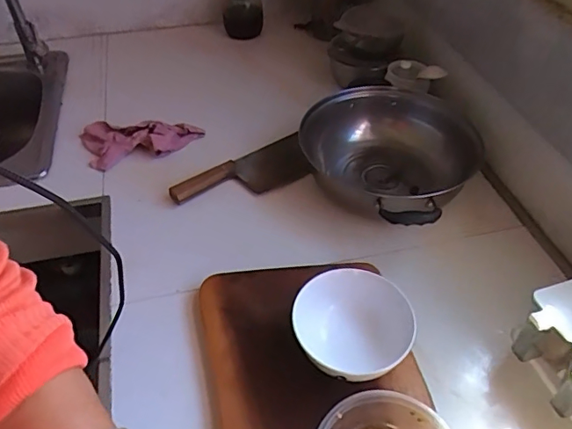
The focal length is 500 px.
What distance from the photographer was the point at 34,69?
1.051m

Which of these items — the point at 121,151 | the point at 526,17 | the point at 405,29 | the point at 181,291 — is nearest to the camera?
the point at 181,291

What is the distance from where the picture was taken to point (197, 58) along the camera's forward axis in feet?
3.823

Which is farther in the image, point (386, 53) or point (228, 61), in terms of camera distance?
point (228, 61)

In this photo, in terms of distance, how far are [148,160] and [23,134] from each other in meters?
0.400

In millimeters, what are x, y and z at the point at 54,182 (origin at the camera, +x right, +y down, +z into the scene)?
(-376, -52, 810)

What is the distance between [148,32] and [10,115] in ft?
1.172

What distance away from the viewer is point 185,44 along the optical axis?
3.808ft

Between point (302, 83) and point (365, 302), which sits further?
point (302, 83)

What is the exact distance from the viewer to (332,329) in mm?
559

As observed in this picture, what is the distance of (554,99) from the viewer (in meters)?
0.679

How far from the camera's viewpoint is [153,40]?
1.171 meters

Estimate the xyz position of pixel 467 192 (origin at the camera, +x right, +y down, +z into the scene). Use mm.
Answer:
(281, -33, 771)

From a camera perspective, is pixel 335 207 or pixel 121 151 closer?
pixel 335 207

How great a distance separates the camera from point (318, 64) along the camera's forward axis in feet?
3.323

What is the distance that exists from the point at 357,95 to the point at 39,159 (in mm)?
551

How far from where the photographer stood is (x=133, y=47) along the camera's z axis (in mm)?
1191

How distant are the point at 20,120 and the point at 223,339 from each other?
75.6cm

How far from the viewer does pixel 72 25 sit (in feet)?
3.823

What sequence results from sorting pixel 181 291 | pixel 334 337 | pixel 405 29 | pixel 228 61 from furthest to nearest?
pixel 228 61 → pixel 405 29 → pixel 181 291 → pixel 334 337

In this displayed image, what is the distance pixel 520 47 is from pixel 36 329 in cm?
74.5

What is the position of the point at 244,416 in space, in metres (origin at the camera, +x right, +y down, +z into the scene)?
(-0.044, 0.216, 0.532)

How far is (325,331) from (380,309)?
0.071 metres
